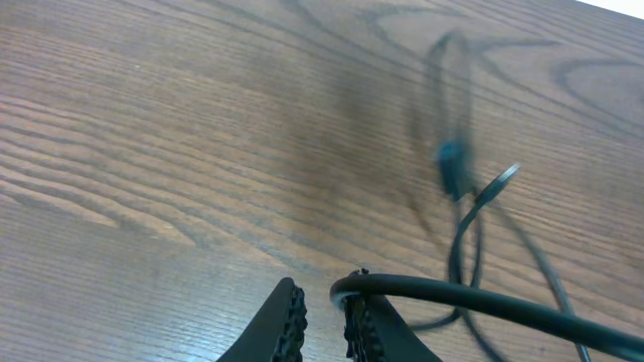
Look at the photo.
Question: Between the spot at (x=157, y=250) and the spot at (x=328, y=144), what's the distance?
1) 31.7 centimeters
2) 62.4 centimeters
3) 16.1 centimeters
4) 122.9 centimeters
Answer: 3

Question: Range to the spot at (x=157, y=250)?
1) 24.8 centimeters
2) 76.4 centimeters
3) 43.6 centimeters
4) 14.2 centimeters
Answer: 1

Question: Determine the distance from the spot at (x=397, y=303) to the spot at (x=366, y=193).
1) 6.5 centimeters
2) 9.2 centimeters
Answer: 2

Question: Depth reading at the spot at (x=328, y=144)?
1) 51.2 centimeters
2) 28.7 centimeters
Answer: 2

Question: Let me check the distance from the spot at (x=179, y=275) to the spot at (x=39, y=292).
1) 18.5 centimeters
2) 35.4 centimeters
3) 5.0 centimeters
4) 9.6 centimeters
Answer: 4

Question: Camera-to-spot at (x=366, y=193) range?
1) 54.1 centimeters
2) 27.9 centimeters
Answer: 2

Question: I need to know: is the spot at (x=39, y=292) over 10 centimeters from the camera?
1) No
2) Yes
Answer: 2

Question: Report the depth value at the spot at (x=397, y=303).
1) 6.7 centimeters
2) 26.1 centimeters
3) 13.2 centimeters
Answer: 2

